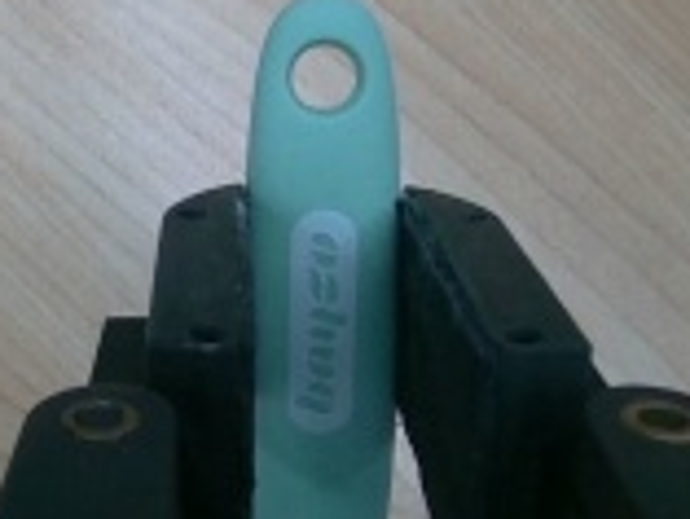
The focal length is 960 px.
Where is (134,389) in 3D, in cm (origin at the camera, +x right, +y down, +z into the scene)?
(-1.6, 1.0, 7.3)

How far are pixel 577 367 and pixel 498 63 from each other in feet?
0.414

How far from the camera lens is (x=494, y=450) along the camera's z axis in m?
0.077

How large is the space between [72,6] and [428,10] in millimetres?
71

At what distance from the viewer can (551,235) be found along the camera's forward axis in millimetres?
187

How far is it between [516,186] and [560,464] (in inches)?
4.52

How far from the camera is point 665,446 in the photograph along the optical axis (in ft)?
0.231

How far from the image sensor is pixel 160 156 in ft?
0.590

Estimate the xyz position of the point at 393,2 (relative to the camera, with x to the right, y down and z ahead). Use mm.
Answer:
(9, -52, 192)

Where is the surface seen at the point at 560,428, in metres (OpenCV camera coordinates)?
(0.016, 0.013, 0.077)

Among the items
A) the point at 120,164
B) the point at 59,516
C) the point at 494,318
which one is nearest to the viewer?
the point at 59,516

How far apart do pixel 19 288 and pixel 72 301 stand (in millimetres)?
10

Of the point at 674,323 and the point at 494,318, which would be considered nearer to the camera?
the point at 494,318

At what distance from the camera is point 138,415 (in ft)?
0.229

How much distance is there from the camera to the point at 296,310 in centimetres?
10.1

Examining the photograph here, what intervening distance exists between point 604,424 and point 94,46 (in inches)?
5.51

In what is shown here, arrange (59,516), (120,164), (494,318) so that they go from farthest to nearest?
1. (120,164)
2. (494,318)
3. (59,516)

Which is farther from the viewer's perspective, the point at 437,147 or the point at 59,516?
the point at 437,147

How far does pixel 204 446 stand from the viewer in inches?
3.00

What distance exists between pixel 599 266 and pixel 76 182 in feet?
0.329

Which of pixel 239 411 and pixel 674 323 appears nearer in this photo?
pixel 239 411

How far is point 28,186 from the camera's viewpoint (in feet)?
0.575

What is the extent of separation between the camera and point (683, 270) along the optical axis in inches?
7.44
